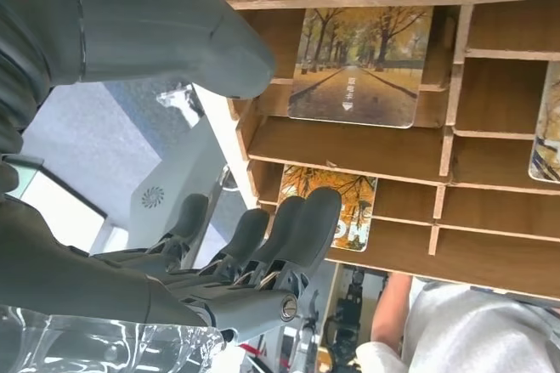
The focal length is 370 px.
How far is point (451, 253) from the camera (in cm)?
20.1
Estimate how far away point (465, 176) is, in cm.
16.9
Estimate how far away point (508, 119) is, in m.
0.15
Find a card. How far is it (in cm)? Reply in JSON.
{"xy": [382, 44], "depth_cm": 15.1}
